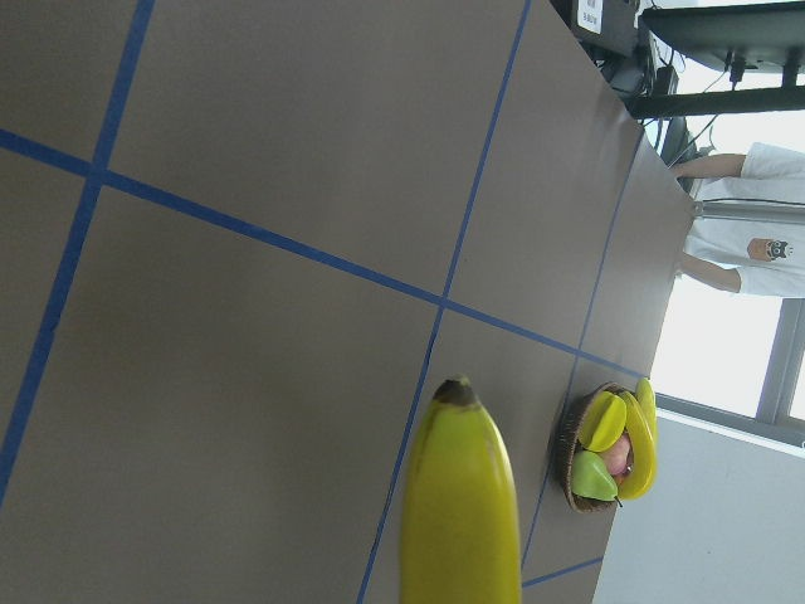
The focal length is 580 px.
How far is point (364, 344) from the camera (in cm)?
58.6
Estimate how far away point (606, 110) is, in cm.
89.0
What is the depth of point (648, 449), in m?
1.011
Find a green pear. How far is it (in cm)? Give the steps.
Location: (591, 481)
Edges: (594, 453), (594, 497)
Apparent span = 497 − 453 = 44 px
Physical span ≈ 7.8 cm
Depth = focal length × physical span ÷ apparent span = 580 × 7.8 ÷ 44 = 102.8 cm
